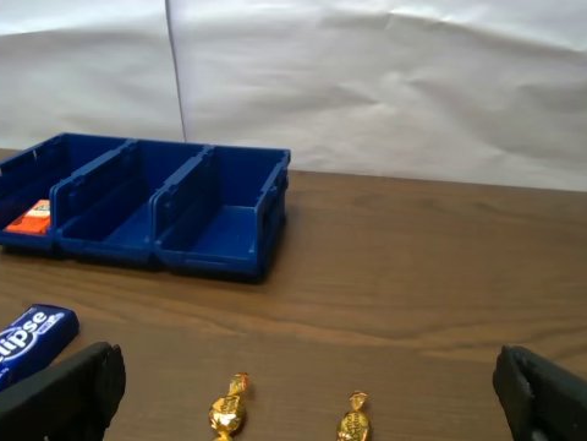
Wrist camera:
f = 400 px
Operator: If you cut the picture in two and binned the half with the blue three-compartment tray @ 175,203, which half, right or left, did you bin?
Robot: Left
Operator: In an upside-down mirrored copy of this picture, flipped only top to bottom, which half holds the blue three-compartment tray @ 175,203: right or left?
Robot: Left
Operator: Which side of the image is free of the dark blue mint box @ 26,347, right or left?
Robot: Right
